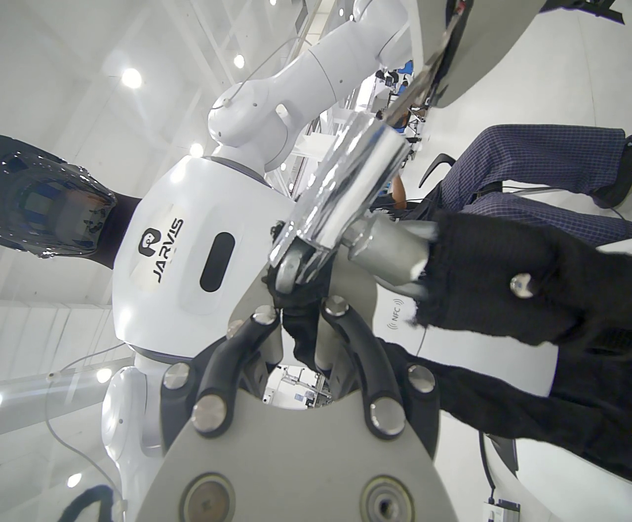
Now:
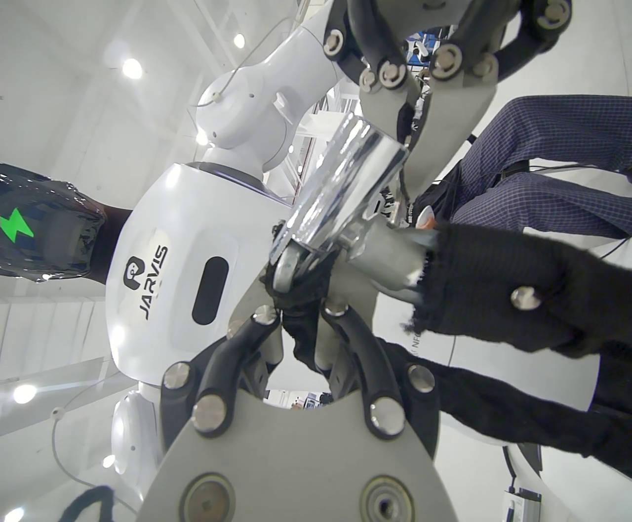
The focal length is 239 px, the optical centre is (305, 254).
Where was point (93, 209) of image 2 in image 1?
[105, 192]
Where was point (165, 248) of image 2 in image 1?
[181, 220]
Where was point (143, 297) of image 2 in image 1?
[157, 263]
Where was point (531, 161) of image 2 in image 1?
[504, 182]
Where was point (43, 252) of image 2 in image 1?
[51, 227]
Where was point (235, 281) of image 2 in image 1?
[240, 256]
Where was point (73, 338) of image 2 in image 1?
[45, 346]
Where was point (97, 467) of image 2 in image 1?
[61, 486]
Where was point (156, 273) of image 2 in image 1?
[171, 241]
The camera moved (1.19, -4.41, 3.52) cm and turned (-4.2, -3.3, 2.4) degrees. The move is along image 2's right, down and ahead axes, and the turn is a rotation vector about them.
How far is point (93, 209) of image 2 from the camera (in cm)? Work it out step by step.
Same point in image 1: (105, 192)
Lens distortion: small
Without the rotation = (105, 192) rotated by (4.2, 3.3, -2.4) degrees = (121, 184)
Disparity in x = 121 - 93 = 28 px
Pixels from centre = 121 - 305 = -184 px
Depth = (focal length × move right - pixels from centre × move ahead) / disparity = (239 × 1.19 - (-184) × 3.52) / 28 = (284.41 - (-647.68)) / 28 = 932.09 / 28 = 33.3 cm
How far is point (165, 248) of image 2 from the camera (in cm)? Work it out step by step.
Same point in image 1: (181, 220)
Lens distortion: small
Without the rotation = (181, 220) rotated by (4.2, 3.3, -2.4) degrees = (195, 208)
Disparity in y = 208 - 248 = -40 px
Pixels from centre = 208 - 254 = -46 px
Depth = (focal length × move down - pixels from centre × move ahead) / disparity = (239 × (-4.41) - (-46) × 3.52) / (-40) = (-1053.99 - (-161.92)) / (-40) = -892.07 / (-40) = 22.3 cm
